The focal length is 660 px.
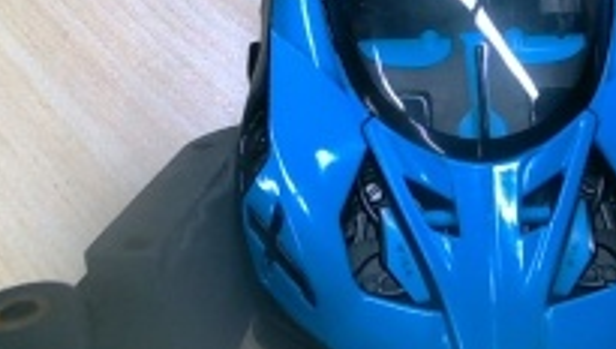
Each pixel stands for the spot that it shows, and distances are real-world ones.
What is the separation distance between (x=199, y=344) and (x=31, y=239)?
0.055m

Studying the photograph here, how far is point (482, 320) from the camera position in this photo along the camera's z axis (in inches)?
2.76

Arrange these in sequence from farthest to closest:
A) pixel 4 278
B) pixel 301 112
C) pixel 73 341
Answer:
pixel 4 278
pixel 301 112
pixel 73 341

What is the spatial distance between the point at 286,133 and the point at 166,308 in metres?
0.024

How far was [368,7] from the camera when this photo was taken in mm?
84

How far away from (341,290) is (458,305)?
0.043 feet

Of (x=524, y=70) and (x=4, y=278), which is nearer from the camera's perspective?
(x=524, y=70)

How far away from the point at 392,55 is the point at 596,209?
0.031m

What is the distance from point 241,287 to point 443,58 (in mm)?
38

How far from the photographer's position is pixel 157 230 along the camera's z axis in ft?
0.231

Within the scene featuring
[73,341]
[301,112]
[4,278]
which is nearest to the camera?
[73,341]

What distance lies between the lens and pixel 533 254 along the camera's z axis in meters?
0.071

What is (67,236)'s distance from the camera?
117mm

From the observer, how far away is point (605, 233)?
0.071m

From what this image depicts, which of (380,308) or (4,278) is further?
(4,278)

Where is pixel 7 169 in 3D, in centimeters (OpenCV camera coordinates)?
(-5.2, -0.1, 12.5)

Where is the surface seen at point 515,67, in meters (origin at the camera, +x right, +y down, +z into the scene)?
(0.026, -0.013, 0.078)

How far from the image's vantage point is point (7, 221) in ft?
0.395

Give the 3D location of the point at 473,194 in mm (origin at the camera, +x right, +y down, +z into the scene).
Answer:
(19, 2, 73)

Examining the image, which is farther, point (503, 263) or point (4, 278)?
point (4, 278)

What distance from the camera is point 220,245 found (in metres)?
0.079

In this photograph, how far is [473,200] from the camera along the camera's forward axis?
0.240 ft
